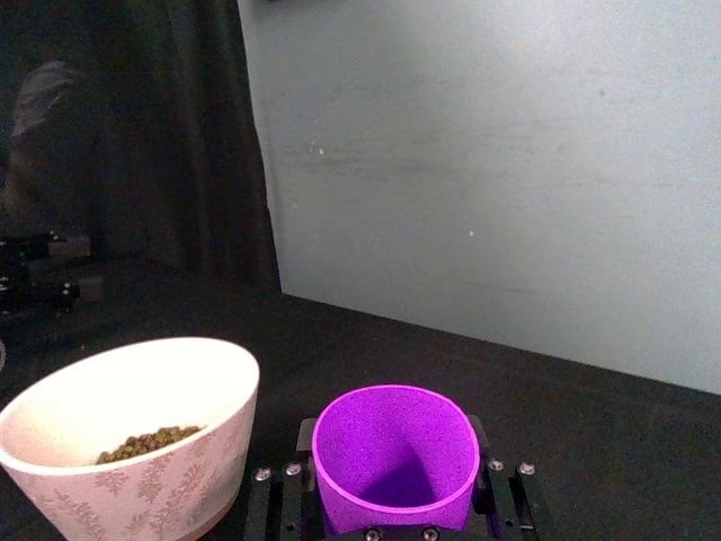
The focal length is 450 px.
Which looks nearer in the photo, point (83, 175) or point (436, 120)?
point (436, 120)

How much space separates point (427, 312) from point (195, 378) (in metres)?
0.596

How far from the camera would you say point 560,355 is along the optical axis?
722mm

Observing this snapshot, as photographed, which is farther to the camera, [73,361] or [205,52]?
[205,52]

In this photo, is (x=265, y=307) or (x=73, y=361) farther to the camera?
(x=265, y=307)

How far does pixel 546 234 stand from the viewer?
684mm

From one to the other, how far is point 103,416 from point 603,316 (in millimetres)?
658

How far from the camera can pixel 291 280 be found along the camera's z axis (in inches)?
41.52

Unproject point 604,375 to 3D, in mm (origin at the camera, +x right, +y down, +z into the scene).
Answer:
(214, 92, 386)

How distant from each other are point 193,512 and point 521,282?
2.043 ft

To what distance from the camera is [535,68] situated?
24.85 inches

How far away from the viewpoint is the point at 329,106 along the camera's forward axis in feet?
2.816

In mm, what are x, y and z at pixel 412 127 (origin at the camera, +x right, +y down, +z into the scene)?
(92, -248, 766)

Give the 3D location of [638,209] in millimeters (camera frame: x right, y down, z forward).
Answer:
(382, -86, 603)

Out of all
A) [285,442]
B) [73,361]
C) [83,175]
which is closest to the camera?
[285,442]

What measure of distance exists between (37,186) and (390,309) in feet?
2.223

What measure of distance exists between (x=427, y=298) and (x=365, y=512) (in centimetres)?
74.0

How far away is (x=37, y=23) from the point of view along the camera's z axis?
75.4 cm

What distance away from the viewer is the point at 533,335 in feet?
2.432

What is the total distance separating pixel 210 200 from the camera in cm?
96.9

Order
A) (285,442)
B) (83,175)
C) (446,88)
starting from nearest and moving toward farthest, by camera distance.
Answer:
1. (285,442)
2. (446,88)
3. (83,175)

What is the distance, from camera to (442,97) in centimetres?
72.2

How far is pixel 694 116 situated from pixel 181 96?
2.854 ft
